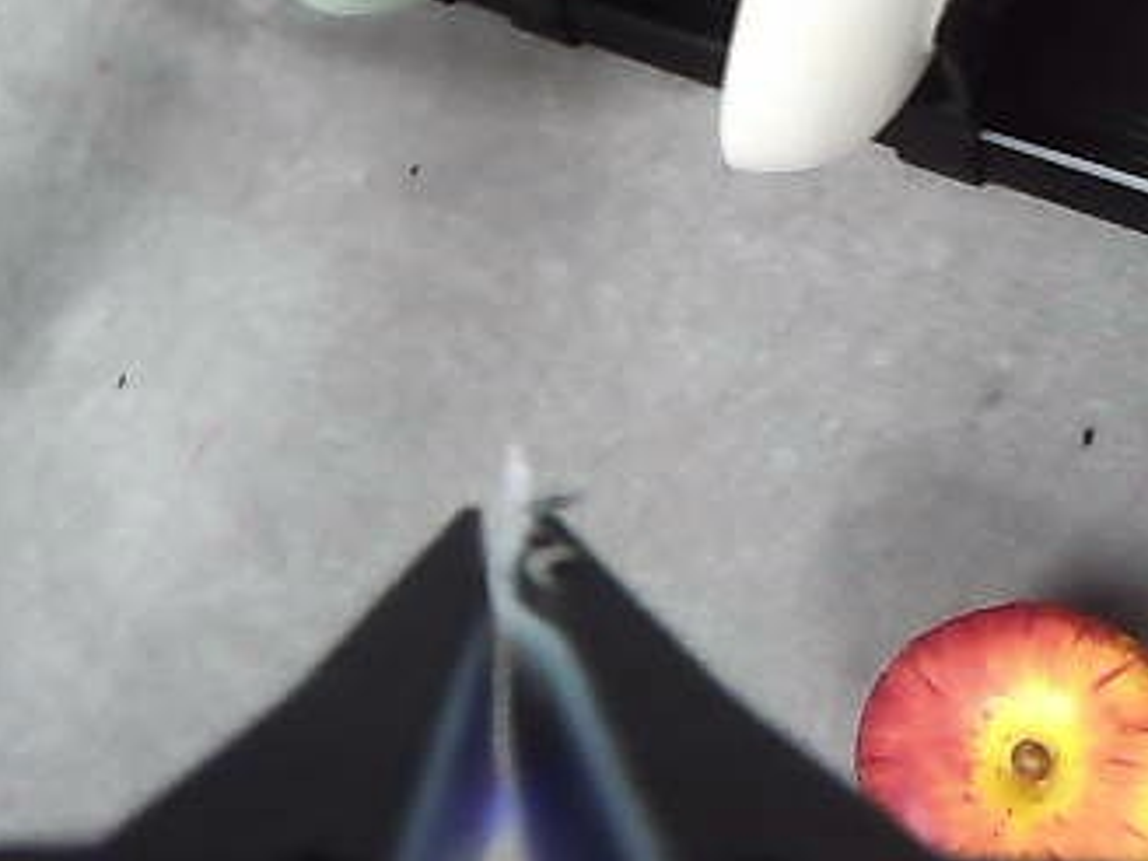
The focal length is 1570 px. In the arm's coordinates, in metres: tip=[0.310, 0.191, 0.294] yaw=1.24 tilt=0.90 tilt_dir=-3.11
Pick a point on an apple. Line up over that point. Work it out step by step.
Apple: pixel (1023, 736)
Spot straight below the gripper: (950, 817)
Offset right in the image: about 0.016 m
Offset up in the image: about 0.015 m
Image right, in the arm's axes = (cos(yaw), sin(yaw)) = (cos(1.24), sin(1.24)) = (0.325, 0.946)
Image up, in the arm's axes = (-sin(yaw), cos(yaw)) = (-0.946, 0.325)
Move = offset right * image right + offset up * image up = 0.016 * (0.325, 0.946) + 0.015 * (-0.946, 0.325) = (-0.009, 0.020) m
New position = tip + move = (0.310, 0.191) + (-0.009, 0.020) = (0.301, 0.211) m
Distance to move = sqrt((-0.009)^2 + 0.020^2) = 0.022 m
Lined up to begin with (within 0.02 m)? 0.022 >= 0.02, so no
